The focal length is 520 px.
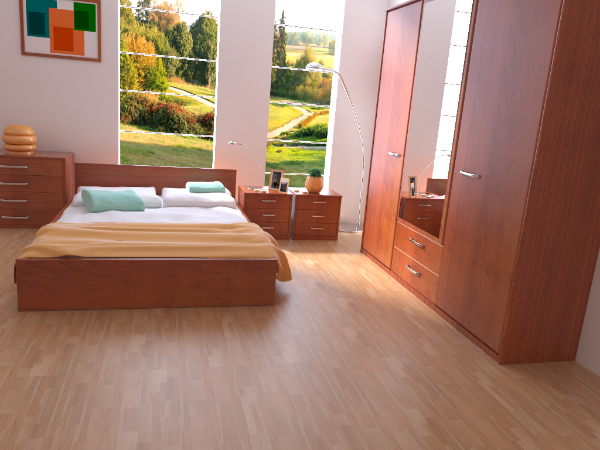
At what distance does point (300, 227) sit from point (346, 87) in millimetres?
1570

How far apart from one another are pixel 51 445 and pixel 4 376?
1.86ft

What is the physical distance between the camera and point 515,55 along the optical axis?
8.48 ft

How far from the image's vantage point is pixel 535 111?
2.44m

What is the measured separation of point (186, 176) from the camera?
4.82 meters

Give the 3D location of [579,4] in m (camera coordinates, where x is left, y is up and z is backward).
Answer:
(-1.23, 0.97, -2.28)

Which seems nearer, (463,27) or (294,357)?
(294,357)

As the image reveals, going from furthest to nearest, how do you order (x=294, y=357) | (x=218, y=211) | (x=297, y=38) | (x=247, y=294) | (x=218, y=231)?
1. (x=297, y=38)
2. (x=218, y=211)
3. (x=218, y=231)
4. (x=247, y=294)
5. (x=294, y=357)

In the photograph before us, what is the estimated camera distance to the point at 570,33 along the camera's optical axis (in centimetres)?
230

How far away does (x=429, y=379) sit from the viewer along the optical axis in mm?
2460

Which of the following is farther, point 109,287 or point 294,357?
point 109,287

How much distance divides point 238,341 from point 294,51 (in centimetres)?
515

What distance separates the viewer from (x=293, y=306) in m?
3.21

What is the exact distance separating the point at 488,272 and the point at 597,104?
96 centimetres

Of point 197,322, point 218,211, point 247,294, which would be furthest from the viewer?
point 218,211

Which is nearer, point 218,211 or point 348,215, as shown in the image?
point 218,211

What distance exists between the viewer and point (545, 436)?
6.83ft

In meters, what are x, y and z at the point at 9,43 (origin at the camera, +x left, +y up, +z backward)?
(2.48, 1.55, -4.43)

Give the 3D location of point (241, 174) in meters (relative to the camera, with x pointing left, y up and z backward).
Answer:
(0.58, 0.50, -5.20)

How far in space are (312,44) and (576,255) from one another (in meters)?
5.13

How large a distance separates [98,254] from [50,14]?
106 inches

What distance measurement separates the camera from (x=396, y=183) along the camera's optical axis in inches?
152

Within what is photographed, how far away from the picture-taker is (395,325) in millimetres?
3045
